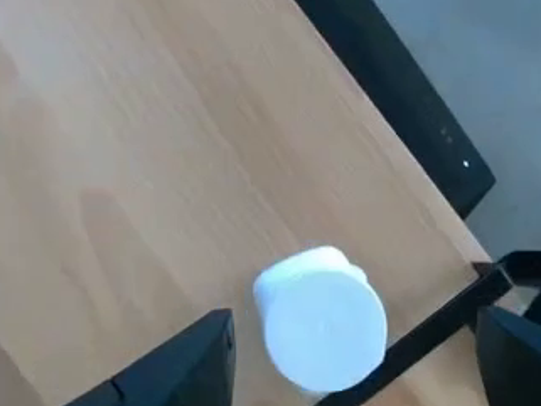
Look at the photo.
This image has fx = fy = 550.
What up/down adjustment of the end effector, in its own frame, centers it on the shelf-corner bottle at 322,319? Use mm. down: 29
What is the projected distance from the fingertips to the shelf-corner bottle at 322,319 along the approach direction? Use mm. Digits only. 56
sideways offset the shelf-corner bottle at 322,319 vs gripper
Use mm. left: 8
